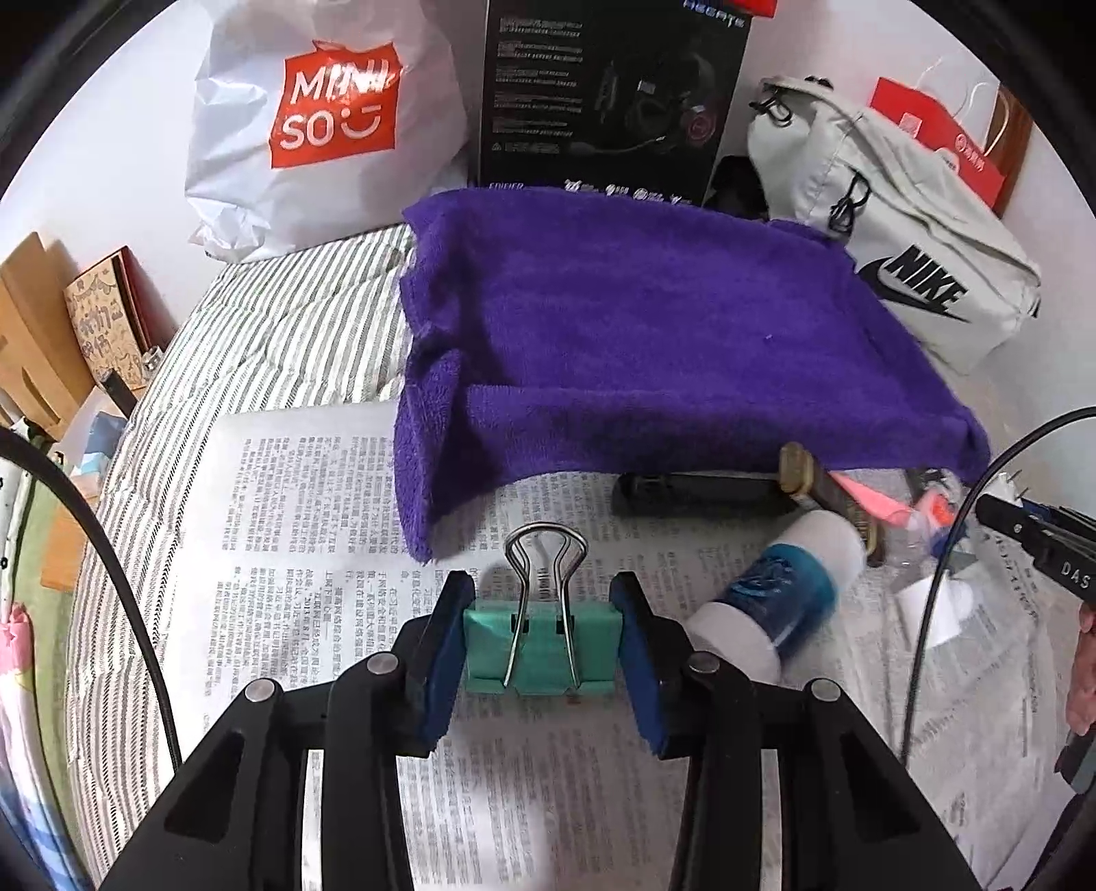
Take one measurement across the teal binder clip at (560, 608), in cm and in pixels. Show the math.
Physical size ~ 3.8 cm
Opposite edges: (466, 608), (615, 608)
Size in the image = 615 - 466 = 149 px
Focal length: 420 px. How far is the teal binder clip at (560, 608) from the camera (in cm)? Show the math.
Distance = focal length * physical size / size in the image = 420 * 3.8 / 149 = 10.7 cm
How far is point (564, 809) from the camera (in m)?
0.097
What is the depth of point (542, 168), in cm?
28.4
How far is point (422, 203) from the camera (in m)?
0.228
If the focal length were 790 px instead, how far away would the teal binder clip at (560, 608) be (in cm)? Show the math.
Distance = focal length * physical size / size in the image = 790 * 3.8 / 149 = 20.1 cm
